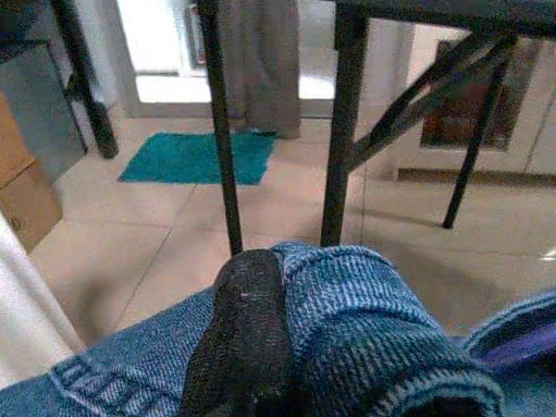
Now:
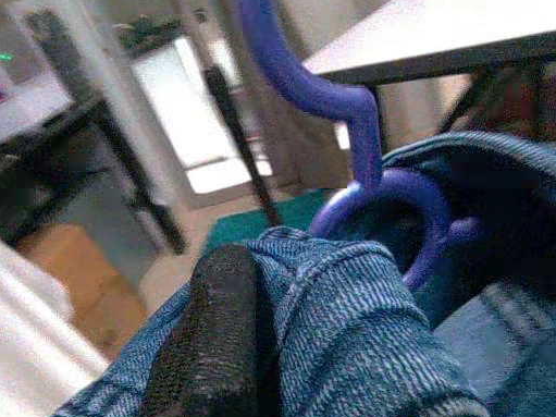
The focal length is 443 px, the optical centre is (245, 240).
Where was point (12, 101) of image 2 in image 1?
out of view
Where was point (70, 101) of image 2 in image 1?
out of view
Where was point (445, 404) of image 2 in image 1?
on the gripper
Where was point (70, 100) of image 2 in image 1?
out of view
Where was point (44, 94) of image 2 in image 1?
out of view
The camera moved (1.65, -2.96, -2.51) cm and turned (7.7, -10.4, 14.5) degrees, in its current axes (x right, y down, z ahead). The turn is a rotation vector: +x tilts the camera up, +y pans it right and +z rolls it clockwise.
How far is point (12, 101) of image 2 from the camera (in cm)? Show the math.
Match in image 1: out of view, so can't triangulate
Depth ≈ 107.4 cm
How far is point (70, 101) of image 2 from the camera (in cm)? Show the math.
Match in image 1: out of view, so can't triangulate
Depth ≈ 124.0 cm
